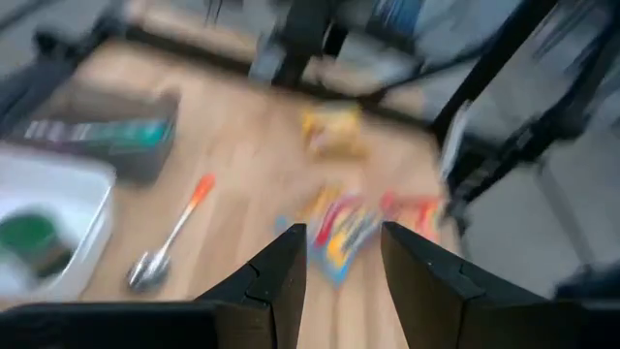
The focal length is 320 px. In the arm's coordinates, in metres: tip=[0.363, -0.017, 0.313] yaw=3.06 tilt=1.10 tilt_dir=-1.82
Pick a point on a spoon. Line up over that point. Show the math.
Spoon: pixel (148, 270)
Where the gripper would land: below the picture
Offset right in the picture ~ -0.114 m
Offset up in the picture ~ 0.098 m
Picture right, in the arm's axes = (cos(yaw), sin(yaw)) = (cos(3.06), sin(3.06)) = (-0.997, 0.082)
Picture up, in the arm's axes = (-sin(yaw), cos(yaw)) = (-0.082, -0.997)
Move = offset right * picture right + offset up * picture up = -0.114 * (-0.997, 0.082) + 0.098 * (-0.082, -0.997) = (0.106, -0.107) m
Target = tip + move = (0.363, -0.017) + (0.106, -0.107) = (0.469, -0.124) m
Distance to move = sqrt(0.106**2 + (-0.107)**2) = 0.151 m
Already lined up (within 0.02 m)? 0.151 >= 0.02, so no
